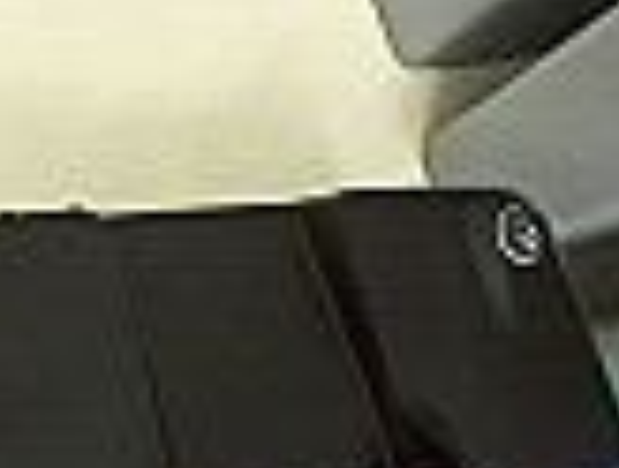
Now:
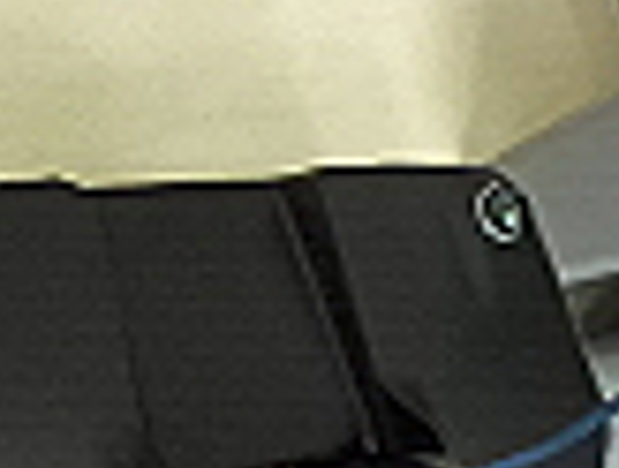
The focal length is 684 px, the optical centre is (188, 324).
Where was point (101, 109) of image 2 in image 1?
[119, 136]
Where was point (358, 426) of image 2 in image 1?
[380, 451]
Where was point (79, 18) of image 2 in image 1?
[96, 47]
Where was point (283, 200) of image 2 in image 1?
[299, 221]
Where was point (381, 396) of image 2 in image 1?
[404, 425]
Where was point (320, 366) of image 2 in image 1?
[341, 391]
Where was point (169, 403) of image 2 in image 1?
[191, 432]
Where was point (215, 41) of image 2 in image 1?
[230, 66]
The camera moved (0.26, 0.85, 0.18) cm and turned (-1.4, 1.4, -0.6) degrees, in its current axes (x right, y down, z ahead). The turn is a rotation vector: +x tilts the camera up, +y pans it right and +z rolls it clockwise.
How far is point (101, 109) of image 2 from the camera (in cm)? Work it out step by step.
In image 1: (119, 136)
Lens distortion: small
Corrected for the turn = (119, 136) rotated by (1.4, -1.4, 0.6) degrees = (104, 117)
Shift in y = 117 - 109 = 8 px, too small to triangulate
Depth ≈ 81.8 cm
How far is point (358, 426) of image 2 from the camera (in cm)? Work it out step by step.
In image 1: (380, 451)
Lens distortion: small
Corrected for the turn = (380, 451) rotated by (1.4, -1.4, 0.6) degrees = (360, 435)
Shift in y = 435 - 426 = 9 px, too small to triangulate
Depth ≈ 53.0 cm
